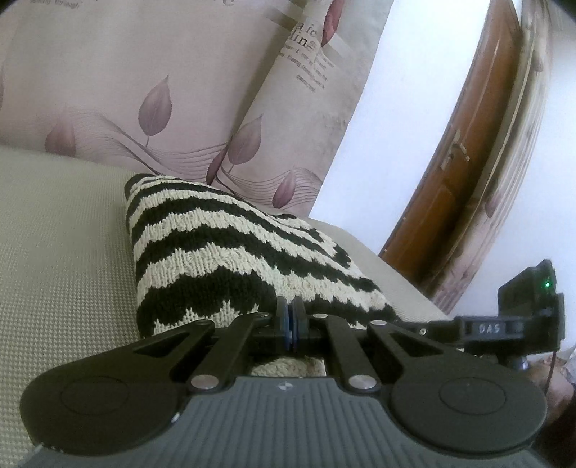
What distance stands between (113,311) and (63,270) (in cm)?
5.2

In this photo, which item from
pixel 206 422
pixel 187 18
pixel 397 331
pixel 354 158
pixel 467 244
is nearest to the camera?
pixel 206 422

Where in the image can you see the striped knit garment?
[223, 252]

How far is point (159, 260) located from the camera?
137 millimetres

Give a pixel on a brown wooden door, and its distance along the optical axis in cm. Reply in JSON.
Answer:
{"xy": [475, 162], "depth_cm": 92.6}

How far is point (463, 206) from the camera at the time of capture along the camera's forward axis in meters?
1.027

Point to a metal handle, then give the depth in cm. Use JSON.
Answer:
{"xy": [463, 149], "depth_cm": 80.9}

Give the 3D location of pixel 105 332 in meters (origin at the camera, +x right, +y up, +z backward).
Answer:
(-0.107, -0.056, -0.127)

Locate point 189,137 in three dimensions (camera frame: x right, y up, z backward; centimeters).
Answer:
(-15.3, 16.3, -39.4)

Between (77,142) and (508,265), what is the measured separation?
172.3 centimetres

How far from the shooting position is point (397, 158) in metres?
0.679

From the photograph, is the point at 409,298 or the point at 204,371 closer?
the point at 204,371

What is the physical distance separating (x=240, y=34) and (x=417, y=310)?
0.543 meters

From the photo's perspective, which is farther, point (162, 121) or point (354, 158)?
point (354, 158)

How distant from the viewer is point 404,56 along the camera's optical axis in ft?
1.633

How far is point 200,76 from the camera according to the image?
1.129 ft

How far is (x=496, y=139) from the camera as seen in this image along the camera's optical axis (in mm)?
913

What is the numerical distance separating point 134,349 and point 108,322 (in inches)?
3.73

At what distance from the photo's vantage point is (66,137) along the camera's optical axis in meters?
0.270

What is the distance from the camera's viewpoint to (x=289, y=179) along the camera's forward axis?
0.528 meters

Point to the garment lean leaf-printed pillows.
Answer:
(240, 258)

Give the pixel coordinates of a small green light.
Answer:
[547,284]
